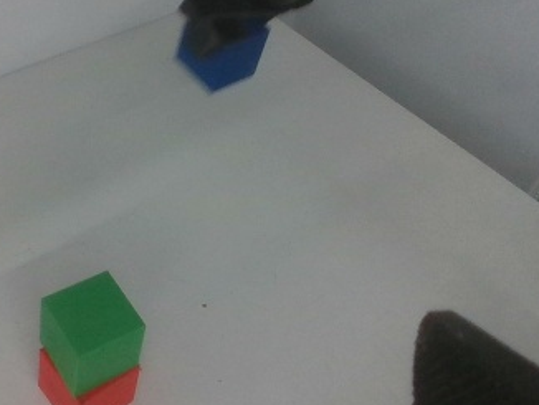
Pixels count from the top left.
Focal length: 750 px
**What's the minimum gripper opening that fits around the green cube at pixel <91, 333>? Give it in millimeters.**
65 mm

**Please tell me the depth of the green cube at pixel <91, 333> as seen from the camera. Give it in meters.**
0.463 m

